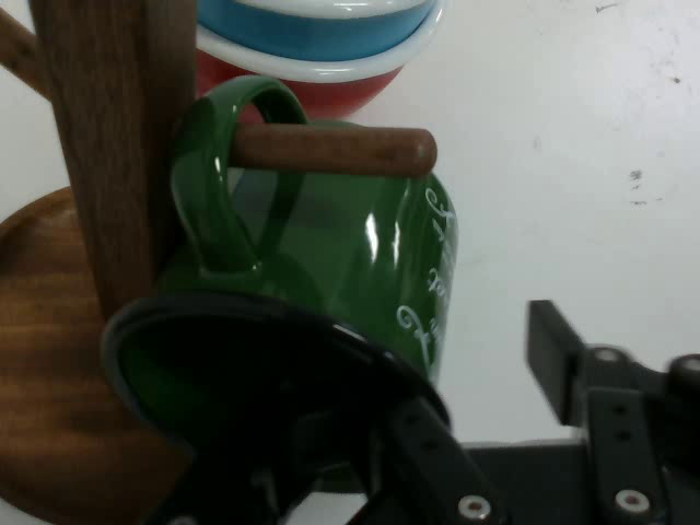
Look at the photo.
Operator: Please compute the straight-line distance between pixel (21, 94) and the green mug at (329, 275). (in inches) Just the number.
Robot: 9.1
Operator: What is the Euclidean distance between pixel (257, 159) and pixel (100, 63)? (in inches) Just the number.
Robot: 1.5
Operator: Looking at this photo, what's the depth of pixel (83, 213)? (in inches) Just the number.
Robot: 7.5
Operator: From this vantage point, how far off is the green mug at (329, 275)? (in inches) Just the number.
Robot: 5.9
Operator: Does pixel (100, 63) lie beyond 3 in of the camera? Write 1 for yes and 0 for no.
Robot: 1
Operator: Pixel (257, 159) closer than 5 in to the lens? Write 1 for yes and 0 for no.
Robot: 0
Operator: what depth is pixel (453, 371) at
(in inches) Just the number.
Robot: 11.7
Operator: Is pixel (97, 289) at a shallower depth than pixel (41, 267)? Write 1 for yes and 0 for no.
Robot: 1
